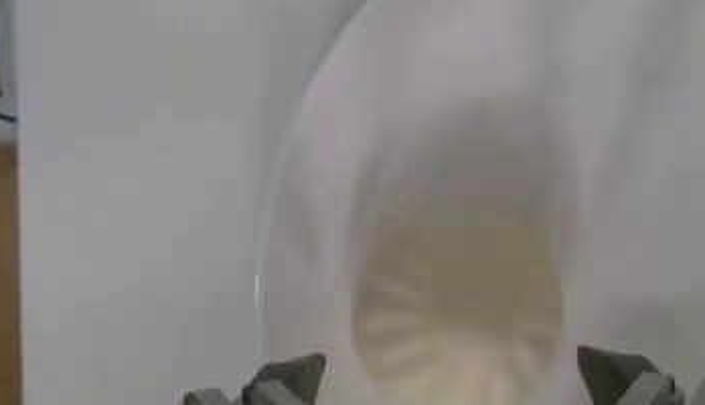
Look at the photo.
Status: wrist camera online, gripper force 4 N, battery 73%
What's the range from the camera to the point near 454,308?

About 24.2 centimetres.

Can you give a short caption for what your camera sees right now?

Gripper above a pale, ridged round item

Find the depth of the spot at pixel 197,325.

About 28.0 centimetres.

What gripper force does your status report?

4 N

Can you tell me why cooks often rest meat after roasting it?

Resting helps the meat keep more of its juices when it is cut.

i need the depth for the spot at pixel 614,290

Approximately 25.6 centimetres.

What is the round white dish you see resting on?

A white surface

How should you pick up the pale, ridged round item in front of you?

Close the gripper slowly and gently around its sides, in case it is soft.

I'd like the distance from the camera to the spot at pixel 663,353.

It's about 25.5 centimetres away.

